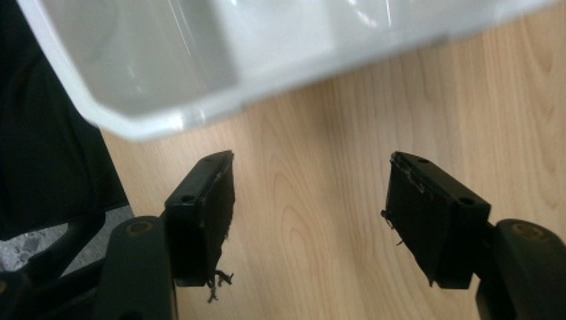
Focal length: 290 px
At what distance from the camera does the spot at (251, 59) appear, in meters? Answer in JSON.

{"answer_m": 0.214}

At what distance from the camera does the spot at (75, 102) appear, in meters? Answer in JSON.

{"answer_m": 0.093}

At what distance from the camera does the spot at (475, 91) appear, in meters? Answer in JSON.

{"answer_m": 0.228}

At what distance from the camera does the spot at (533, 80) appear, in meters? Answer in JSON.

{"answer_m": 0.228}

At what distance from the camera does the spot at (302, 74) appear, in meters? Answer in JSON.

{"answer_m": 0.218}

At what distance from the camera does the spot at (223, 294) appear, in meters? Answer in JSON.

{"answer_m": 0.260}

